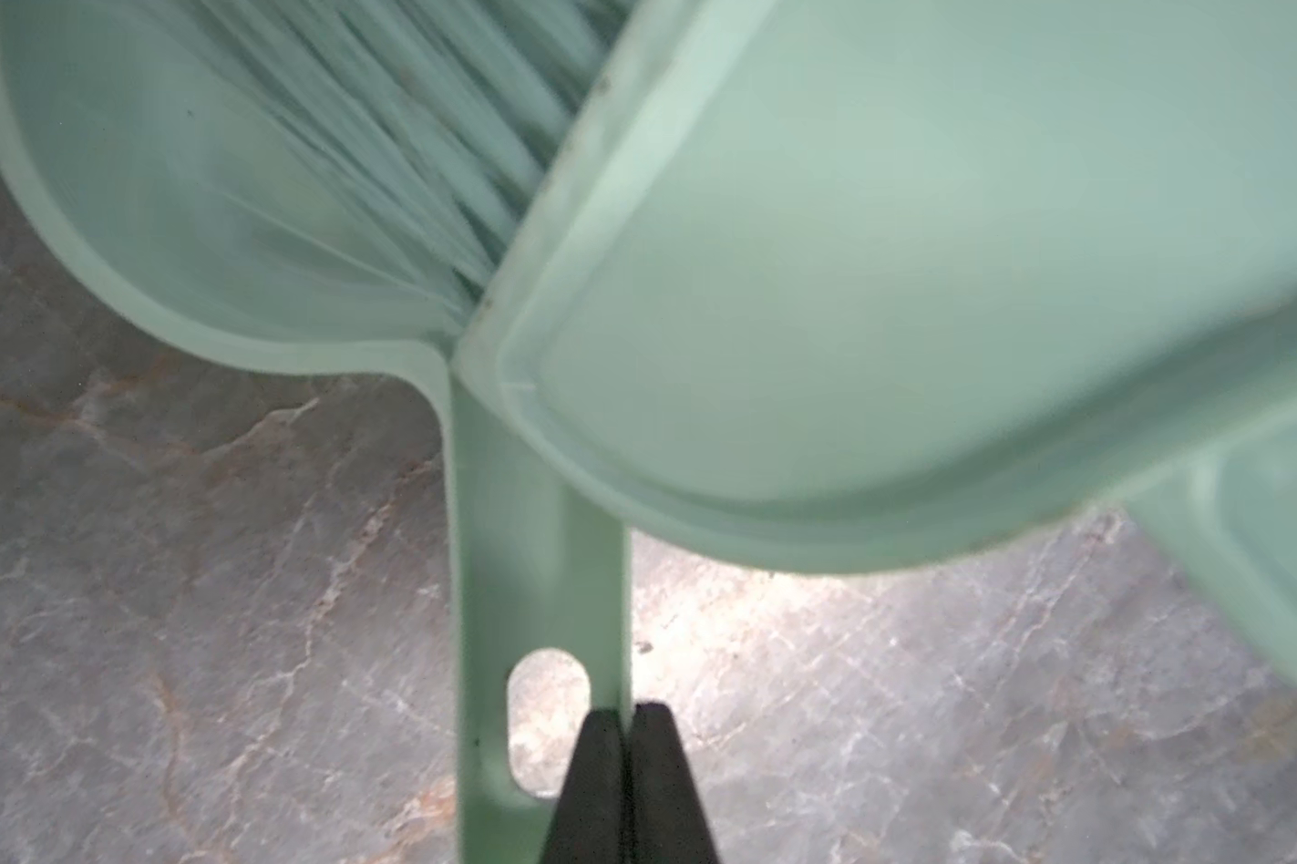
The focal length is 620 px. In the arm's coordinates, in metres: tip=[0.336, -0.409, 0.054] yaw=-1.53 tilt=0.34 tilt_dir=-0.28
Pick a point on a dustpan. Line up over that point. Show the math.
Dustpan: pixel (1001, 224)
Where the gripper would land: (587, 624)
Offset right in the picture: about 0.022 m
Offset up in the picture: about 0.068 m
Picture right, in the arm's axes = (cos(yaw), sin(yaw)) = (cos(-1.53), sin(-1.53)) = (0.041, -0.999)
Picture up, in the arm's axes = (-sin(yaw), cos(yaw)) = (0.999, 0.041)
Move = offset right * picture right + offset up * picture up = 0.022 * (0.041, -0.999) + 0.068 * (0.999, 0.041) = (0.069, -0.019) m
Target = tip + move = (0.336, -0.409) + (0.069, -0.019) = (0.405, -0.428) m
Distance to move = sqrt(0.069^2 + (-0.019)^2) = 0.072 m
Lined up before the move (within 0.02 m)? 0.072 >= 0.02, so no
